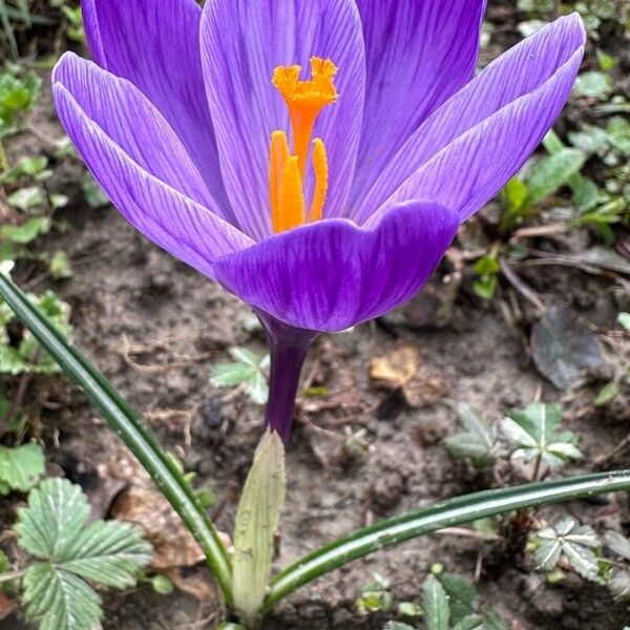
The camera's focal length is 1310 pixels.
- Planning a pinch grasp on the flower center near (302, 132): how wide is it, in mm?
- 8 millimetres
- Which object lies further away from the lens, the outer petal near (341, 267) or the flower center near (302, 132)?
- The flower center
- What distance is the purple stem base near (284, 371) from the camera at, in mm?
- 206 millimetres
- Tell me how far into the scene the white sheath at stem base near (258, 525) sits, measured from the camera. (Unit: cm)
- 21 centimetres
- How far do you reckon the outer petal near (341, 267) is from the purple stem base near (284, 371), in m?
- 0.04 metres
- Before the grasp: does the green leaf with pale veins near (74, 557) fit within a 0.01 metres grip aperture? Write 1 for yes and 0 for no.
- 0
